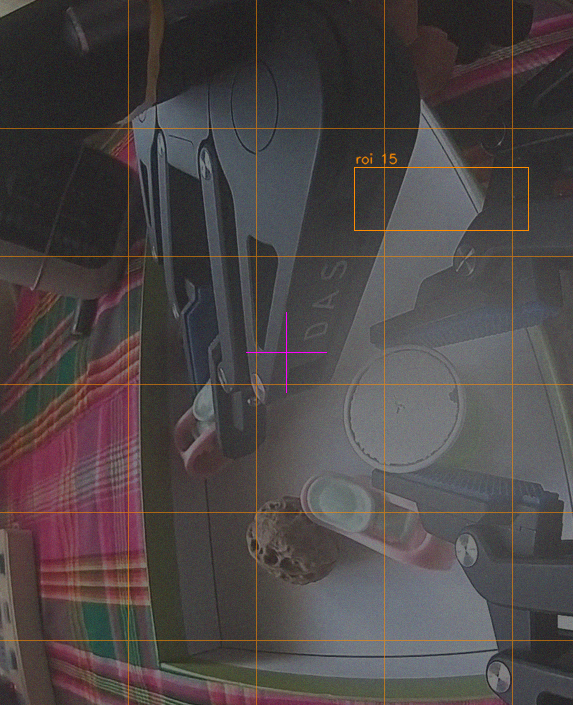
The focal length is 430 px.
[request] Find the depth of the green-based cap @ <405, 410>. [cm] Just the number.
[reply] 10.2
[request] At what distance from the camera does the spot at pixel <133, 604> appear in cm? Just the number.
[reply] 18.9
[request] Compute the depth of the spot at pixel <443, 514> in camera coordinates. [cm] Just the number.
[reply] 8.3
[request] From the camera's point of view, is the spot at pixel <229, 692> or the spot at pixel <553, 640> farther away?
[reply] spot at pixel <229, 692>
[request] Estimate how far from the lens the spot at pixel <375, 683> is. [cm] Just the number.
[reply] 8.9
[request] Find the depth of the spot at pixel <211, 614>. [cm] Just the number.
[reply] 15.1
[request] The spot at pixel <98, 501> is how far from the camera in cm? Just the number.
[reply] 22.8
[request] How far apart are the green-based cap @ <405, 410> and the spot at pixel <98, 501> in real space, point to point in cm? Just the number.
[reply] 20.3
